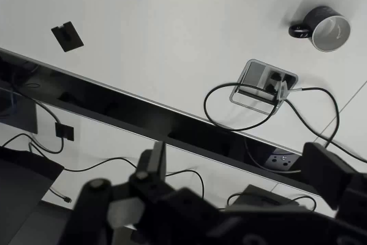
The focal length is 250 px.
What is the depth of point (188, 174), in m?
1.006
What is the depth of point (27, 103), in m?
0.886
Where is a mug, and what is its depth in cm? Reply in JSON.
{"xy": [325, 29], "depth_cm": 65.8}
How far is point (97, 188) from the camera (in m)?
0.101
